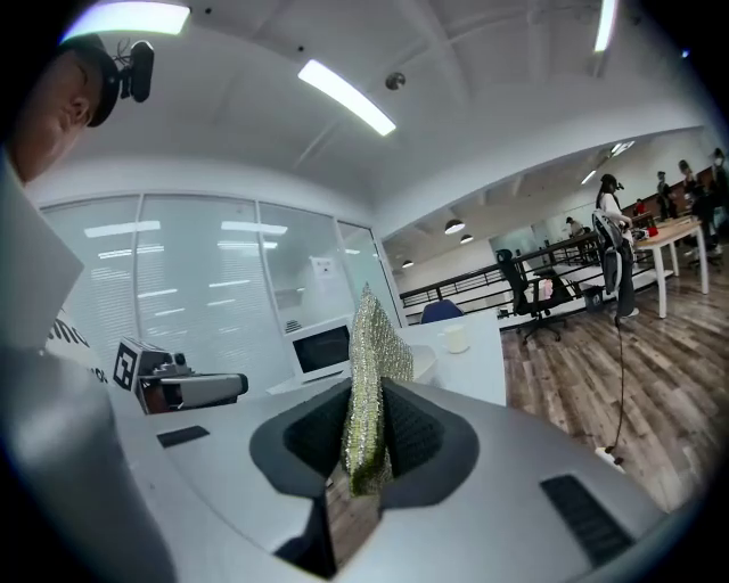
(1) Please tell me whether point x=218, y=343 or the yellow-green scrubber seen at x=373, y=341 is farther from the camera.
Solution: point x=218, y=343
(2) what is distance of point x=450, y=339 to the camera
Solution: 59.7 cm
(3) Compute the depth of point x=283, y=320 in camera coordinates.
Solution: 151.7 cm
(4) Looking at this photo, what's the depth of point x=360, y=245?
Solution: 290.2 cm
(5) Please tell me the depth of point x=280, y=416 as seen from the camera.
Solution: 5.3 cm
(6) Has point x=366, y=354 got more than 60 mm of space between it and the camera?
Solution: yes
